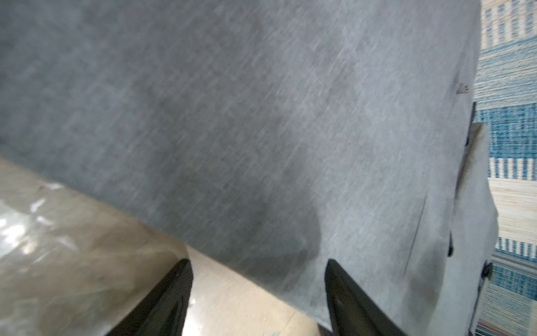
1. I need the distance between the fingertips and the cloth seen at (267, 125). Report lengths in cm.
The separation between the fingertips and the cloth seen at (267, 125) measures 6.8 cm.
